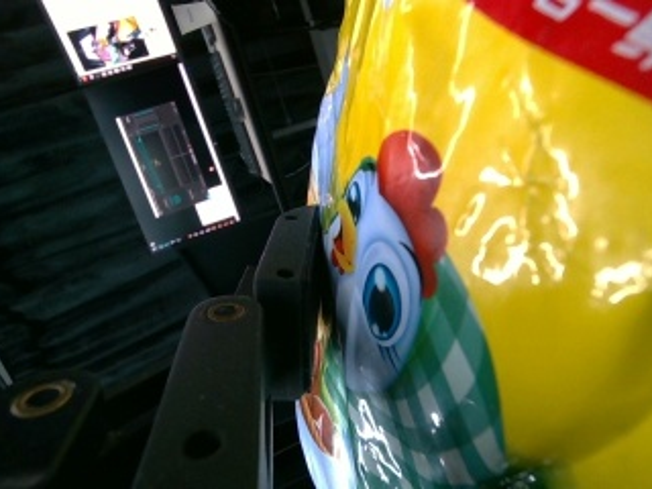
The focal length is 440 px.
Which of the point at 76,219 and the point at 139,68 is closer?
the point at 139,68

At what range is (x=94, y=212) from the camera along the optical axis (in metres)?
2.10

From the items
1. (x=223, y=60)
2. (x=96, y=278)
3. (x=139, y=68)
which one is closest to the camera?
(x=223, y=60)

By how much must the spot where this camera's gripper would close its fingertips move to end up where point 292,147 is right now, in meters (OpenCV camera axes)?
(-0.154, -0.406, 1.755)

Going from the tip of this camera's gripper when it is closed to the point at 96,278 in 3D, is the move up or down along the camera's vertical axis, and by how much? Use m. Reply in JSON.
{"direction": "down", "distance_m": 0.157}

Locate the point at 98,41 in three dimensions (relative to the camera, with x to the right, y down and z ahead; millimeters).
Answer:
(-769, -690, 1552)

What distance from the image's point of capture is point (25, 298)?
2135 millimetres

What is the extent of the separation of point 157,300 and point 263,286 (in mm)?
2310

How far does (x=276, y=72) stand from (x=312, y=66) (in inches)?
6.23

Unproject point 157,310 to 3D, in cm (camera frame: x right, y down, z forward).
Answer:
(-82.8, 32.9, 225.2)

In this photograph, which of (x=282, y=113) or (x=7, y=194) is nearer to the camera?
(x=282, y=113)

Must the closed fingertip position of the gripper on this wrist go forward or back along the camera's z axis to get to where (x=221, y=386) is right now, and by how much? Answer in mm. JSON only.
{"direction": "back", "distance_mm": 44}

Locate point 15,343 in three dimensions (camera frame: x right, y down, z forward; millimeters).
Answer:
(-1456, 465, 2171)

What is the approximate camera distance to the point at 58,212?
6.810ft

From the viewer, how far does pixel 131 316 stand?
7.348ft

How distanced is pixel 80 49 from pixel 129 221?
31.44 inches

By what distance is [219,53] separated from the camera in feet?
4.54

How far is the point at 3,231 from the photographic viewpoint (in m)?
2.06

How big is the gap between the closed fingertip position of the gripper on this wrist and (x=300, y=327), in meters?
0.03

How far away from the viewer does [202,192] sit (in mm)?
1737

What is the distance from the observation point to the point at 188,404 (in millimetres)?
63

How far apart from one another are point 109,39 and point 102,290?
1.16 m

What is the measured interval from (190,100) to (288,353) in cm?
172.3

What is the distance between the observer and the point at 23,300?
2.14 metres

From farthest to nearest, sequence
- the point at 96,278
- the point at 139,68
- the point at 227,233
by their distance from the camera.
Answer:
the point at 96,278
the point at 227,233
the point at 139,68

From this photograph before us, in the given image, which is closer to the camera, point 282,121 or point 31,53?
point 282,121

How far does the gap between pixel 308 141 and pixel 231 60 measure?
0.67 m
